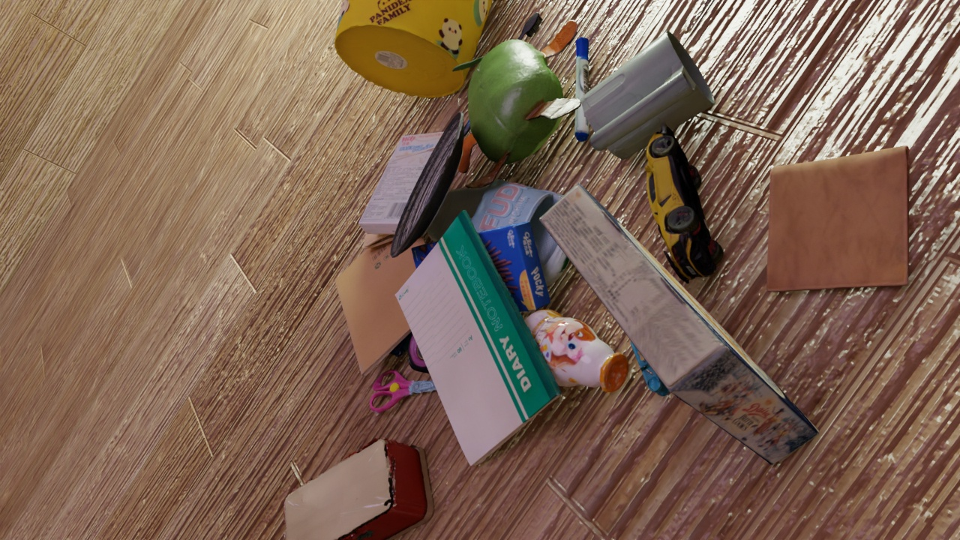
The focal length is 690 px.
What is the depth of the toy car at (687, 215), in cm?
61.3
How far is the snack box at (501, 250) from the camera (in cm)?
71.1
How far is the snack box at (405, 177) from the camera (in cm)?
90.4
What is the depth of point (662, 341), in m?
0.479
